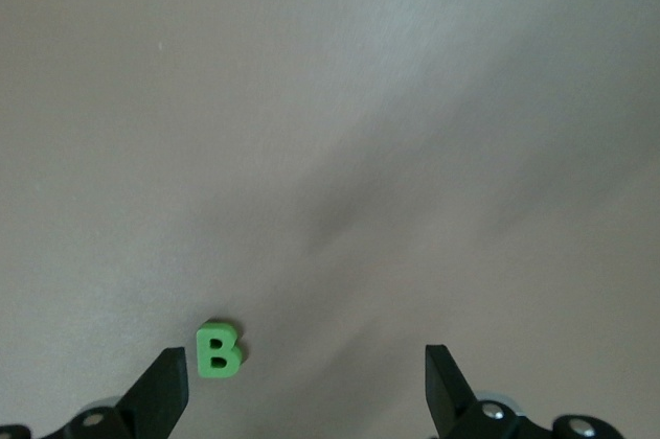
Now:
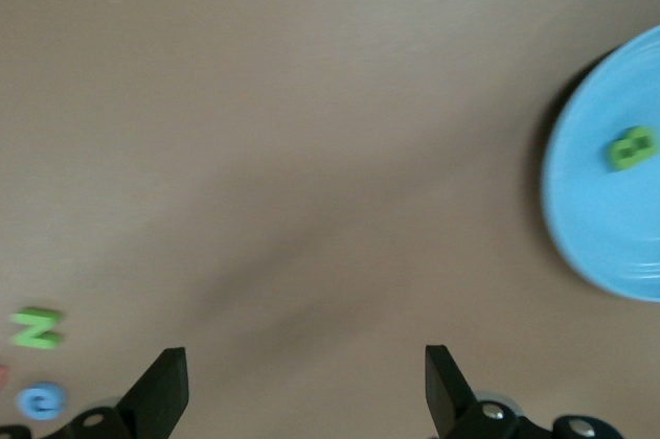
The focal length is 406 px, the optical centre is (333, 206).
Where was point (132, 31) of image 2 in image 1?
[185, 78]
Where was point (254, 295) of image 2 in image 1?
[397, 375]
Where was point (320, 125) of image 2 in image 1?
[442, 139]
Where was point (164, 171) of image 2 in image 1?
[255, 243]
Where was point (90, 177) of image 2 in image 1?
[163, 271]
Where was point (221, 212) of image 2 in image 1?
[336, 278]
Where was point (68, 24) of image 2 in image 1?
[106, 88]
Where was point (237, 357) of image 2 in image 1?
out of view
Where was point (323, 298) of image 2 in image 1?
[487, 359]
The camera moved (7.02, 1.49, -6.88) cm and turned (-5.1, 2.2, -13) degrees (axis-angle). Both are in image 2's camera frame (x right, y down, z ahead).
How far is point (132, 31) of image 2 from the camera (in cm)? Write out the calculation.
In image 1: (185, 78)
Lens distortion: small
Without the rotation = (185, 78) rotated by (5.1, -2.2, 13) degrees = (200, 1)
Parallax in x = 200 − 132 = 68 px
Pixels from centre = 200 − 333 = -133 px
Depth = (focal length × move right − pixels from centre × move ahead) / parallax = (406 × 7.02 − (-133) × (-6.88)) / 68 = (2850.12 − 915.04) / 68 = 1935.08 / 68 = 28.5 cm
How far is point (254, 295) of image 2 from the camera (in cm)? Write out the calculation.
In image 1: (397, 375)
Lens distortion: small
Without the rotation = (397, 375) rotated by (5.1, -2.2, 13) degrees = (345, 342)
Parallax in x = 345 − 254 = 91 px
Pixels from centre = 345 − 333 = 12 px
Depth = (focal length × move right − pixels from centre × move ahead) / parallax = (406 × 7.02 − 12 × (-6.88)) / 91 = (2850.12 − (-82.56)) / 91 = 2932.68 / 91 = 32.2 cm
